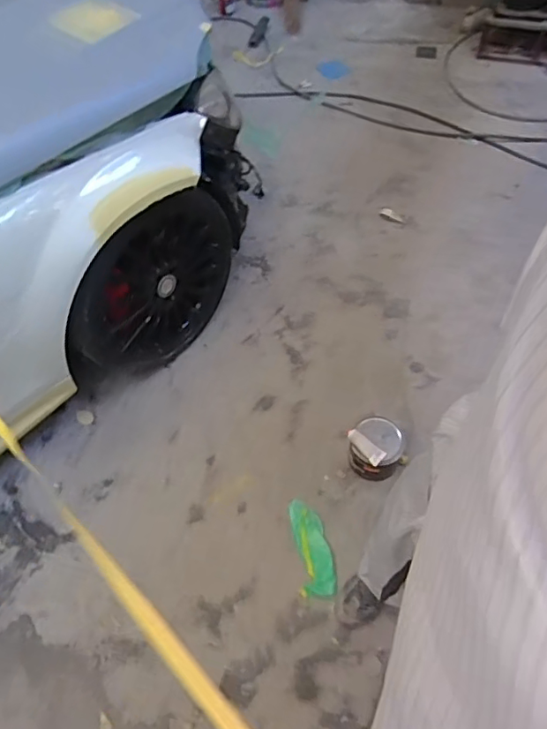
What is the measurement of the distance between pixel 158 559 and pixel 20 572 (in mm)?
390

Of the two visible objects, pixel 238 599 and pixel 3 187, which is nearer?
pixel 3 187

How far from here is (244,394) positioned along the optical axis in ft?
5.90

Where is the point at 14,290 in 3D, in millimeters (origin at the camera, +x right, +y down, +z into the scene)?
(-628, -179, 1271)

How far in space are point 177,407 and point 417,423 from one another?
788mm

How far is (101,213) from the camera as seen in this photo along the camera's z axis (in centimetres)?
133.6

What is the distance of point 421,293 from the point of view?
1956 mm

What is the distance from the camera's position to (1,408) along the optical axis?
4.595ft

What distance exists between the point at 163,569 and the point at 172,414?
526mm

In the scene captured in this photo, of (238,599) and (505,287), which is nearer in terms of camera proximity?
(238,599)

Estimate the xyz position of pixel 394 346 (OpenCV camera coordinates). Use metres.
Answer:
(0.418, -0.062, 1.807)

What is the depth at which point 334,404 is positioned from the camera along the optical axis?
1.71 meters

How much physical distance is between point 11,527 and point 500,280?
1.84 metres

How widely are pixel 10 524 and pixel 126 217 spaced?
943 millimetres

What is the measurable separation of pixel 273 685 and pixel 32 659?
2.037 feet

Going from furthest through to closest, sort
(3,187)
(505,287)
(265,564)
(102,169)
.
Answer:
(505,287)
(265,564)
(102,169)
(3,187)

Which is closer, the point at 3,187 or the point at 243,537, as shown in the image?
the point at 3,187

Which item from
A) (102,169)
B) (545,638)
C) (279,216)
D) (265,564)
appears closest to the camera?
(545,638)

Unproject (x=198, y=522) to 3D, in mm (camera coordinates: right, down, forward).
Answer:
(-221, 462, 1539)

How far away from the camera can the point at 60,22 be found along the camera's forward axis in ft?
4.56

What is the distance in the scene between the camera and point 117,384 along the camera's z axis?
177.4cm

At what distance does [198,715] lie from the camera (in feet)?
4.14

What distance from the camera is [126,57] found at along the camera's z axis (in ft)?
4.74
